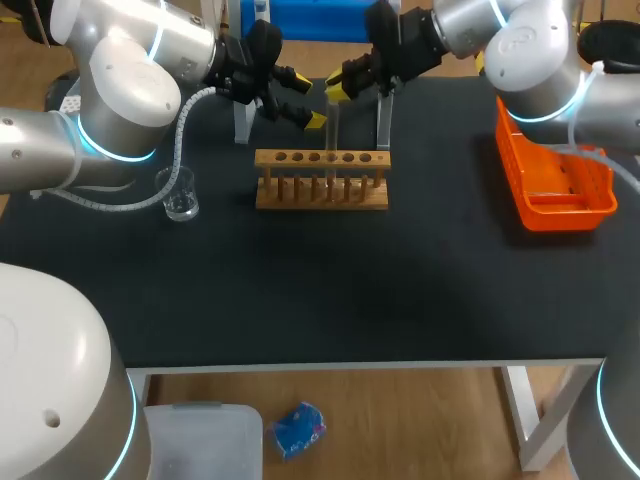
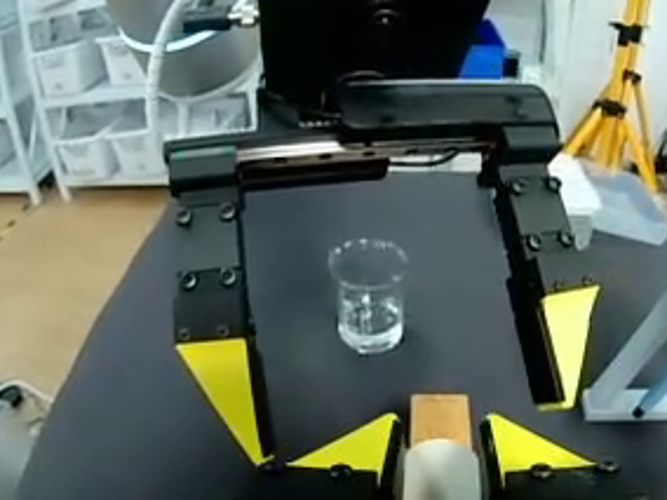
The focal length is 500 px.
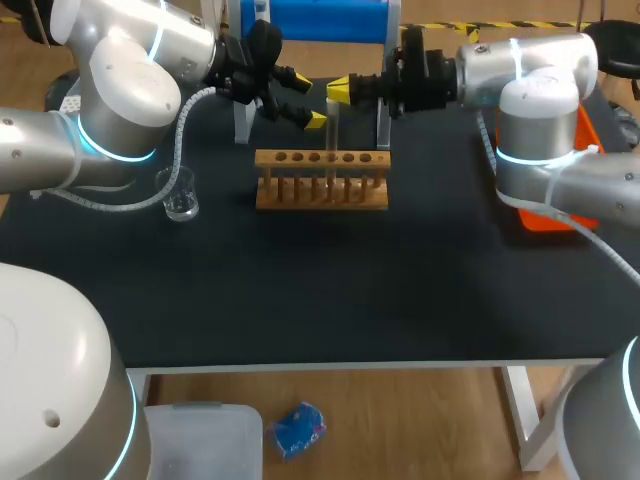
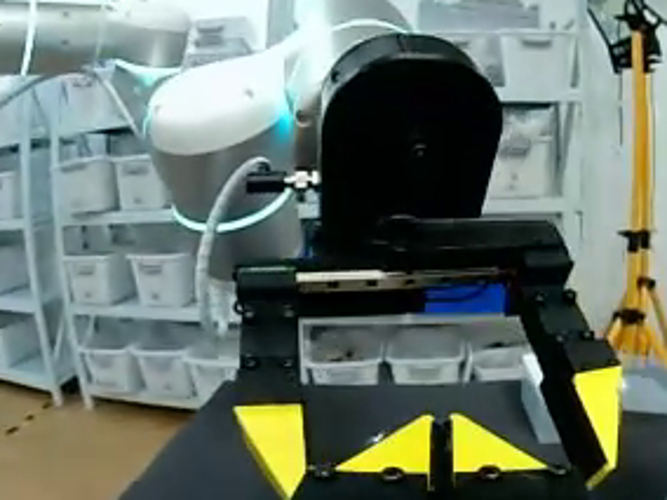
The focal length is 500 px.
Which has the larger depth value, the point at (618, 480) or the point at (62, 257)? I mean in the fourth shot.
the point at (62, 257)
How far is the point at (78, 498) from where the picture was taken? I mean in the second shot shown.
32.9 cm
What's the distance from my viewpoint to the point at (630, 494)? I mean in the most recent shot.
36.9 cm
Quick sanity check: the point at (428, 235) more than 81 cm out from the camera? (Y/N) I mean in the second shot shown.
N
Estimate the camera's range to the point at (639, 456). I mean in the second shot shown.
31.0 cm
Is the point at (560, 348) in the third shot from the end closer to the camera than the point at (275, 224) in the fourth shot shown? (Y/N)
Y
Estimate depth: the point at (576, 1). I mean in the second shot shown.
145.9 cm
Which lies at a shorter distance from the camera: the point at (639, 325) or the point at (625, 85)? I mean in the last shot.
the point at (639, 325)
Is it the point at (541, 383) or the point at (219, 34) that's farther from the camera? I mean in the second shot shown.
the point at (219, 34)
